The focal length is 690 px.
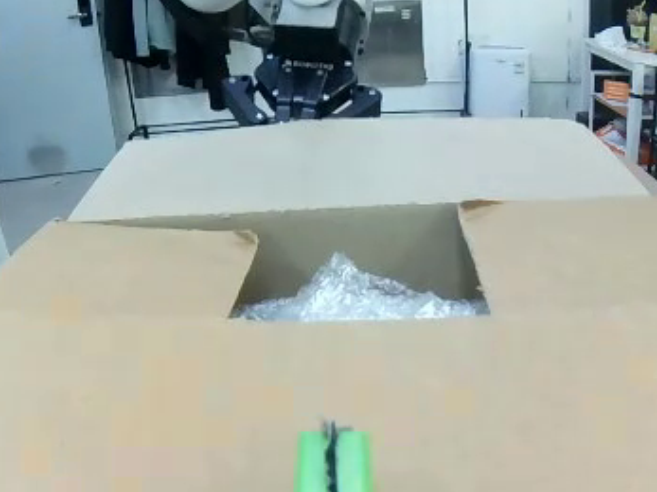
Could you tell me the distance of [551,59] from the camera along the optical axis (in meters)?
3.577

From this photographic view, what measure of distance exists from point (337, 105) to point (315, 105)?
0.068ft

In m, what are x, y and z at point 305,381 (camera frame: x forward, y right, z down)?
(0.192, -0.006, 0.038)

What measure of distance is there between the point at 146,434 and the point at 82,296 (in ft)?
0.424

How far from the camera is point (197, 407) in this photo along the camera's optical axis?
185mm

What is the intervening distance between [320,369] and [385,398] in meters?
0.024

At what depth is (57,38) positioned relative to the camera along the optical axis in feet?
9.991

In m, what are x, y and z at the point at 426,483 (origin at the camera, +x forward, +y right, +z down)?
(0.151, 0.023, 0.054)

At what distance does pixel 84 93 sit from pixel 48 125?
0.254 metres

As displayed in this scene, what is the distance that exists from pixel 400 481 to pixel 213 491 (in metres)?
0.044

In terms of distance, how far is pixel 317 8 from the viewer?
48.8 cm

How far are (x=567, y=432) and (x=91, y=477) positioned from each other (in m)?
0.120

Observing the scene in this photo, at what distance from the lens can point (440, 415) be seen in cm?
17.4

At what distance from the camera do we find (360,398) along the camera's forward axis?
0.599 ft

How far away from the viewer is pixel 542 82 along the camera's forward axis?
3.623 metres

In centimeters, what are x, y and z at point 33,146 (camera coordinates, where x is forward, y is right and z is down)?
(323.7, -147.7, -51.6)

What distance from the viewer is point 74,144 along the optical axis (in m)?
3.237

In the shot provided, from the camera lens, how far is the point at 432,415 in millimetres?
174
